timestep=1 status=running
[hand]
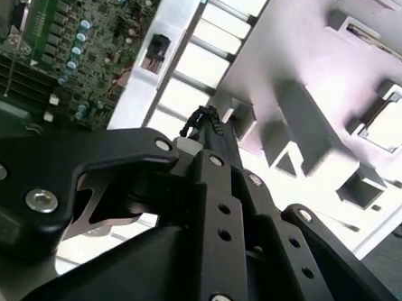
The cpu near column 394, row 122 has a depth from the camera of 37.0cm.
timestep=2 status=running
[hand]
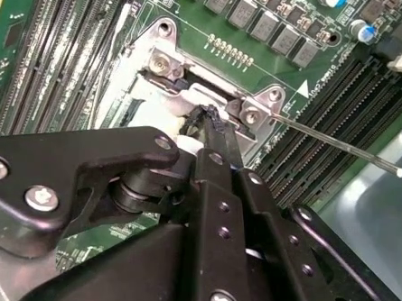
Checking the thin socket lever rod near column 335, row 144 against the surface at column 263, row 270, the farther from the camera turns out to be the thin socket lever rod near column 335, row 144.
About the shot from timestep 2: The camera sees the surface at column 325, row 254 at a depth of 11.0cm.
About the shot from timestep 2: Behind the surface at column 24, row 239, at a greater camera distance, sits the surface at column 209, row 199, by 2.9cm.
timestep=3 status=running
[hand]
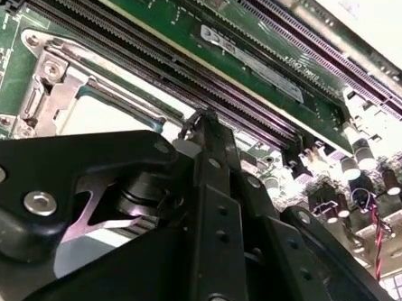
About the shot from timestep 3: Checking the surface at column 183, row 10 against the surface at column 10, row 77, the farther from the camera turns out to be the surface at column 10, row 77.
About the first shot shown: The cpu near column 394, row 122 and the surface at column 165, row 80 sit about 23.5cm from each other.
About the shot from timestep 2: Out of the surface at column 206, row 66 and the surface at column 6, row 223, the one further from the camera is the surface at column 206, row 66.
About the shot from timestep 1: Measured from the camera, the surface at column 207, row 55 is 35.6cm away.
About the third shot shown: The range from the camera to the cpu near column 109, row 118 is 16.9cm.
